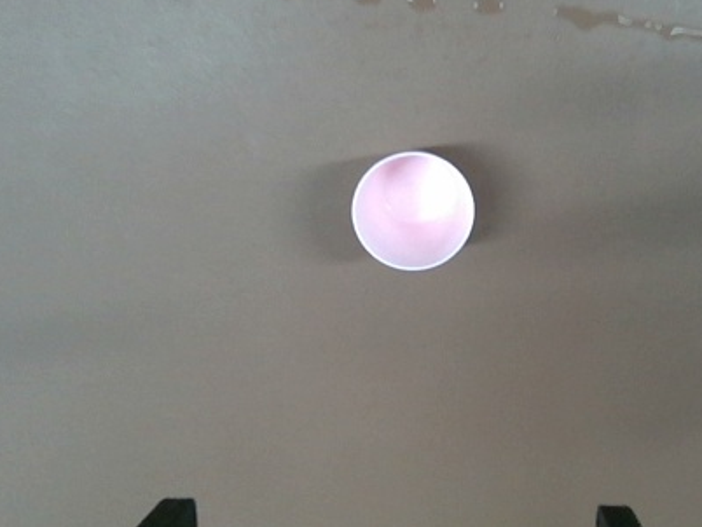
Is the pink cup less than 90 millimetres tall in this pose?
yes
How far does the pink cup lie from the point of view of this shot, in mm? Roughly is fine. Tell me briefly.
From the lens, the pink cup is about 505 millimetres away.
